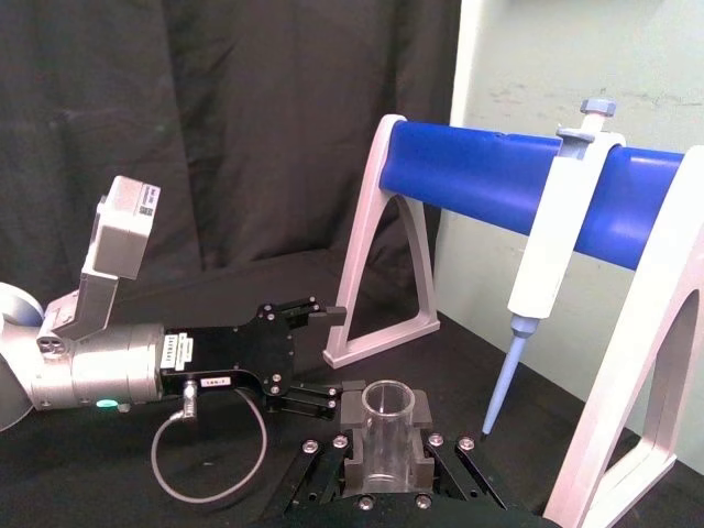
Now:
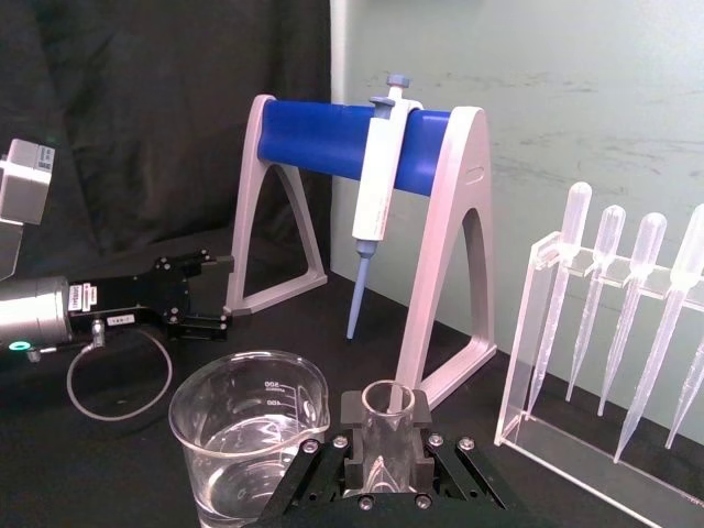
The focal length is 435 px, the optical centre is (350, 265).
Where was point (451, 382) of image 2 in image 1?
[618, 507]
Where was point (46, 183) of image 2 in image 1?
[145, 232]
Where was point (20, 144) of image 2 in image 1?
[123, 183]
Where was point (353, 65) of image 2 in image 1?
[481, 76]
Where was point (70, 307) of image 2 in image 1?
[163, 363]
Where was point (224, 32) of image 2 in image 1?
[345, 41]
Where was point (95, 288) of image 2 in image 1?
[191, 340]
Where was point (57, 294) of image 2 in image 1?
[151, 347]
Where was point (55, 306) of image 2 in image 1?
[147, 363]
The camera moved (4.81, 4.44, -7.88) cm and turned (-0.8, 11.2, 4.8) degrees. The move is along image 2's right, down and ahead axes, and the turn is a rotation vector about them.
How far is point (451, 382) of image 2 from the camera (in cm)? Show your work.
Match in image 1: (618, 507)
Lens distortion: small
With the camera's turn undone = (618, 507) rotated by (0.8, -11.2, -4.8) degrees = (527, 459)
Shift in y = 459 - 382 = 77 px
Pixels from centre = 459 - 265 = 194 px
Depth = (focal length × move down - pixels from centre × move ahead) / shift = (435 × 4.44 - 194 × (-7.88)) / 77 = (1931.4 - (-1528.72)) / 77 = 3460.12 / 77 = 44.9 cm
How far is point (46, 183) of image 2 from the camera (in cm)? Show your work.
Match in image 1: (145, 232)
Lens distortion: small
With the camera's turn undone = (145, 232) rotated by (0.8, -11.2, -4.8) degrees = (26, 245)
Shift in y = 245 - 183 = 62 px
Pixels from centre = 245 - 265 = -20 px
Depth = (focal length × move down - pixels from centre × move ahead) / shift = (435 × 4.44 - (-20) × (-7.88)) / 62 = (1931.4 - 157.6) / 62 = 1773.8 / 62 = 28.6 cm
